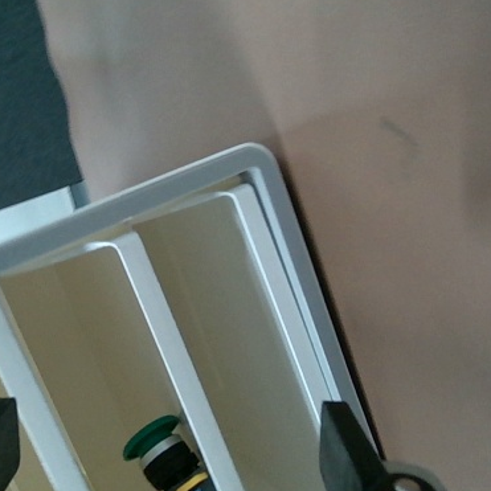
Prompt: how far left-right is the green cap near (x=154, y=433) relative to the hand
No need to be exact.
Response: 2 cm to the left

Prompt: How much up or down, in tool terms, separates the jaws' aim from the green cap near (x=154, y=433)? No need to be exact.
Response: 7 cm down

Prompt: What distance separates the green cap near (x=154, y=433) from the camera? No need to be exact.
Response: ~31 cm

